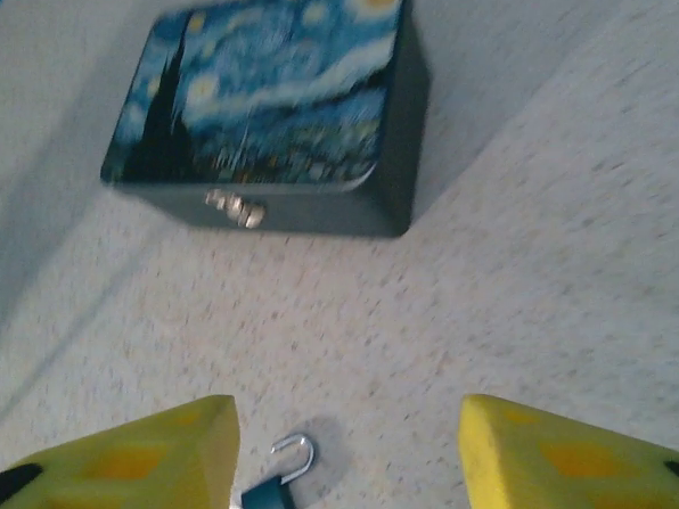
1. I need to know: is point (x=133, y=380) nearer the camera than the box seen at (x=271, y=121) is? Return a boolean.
False
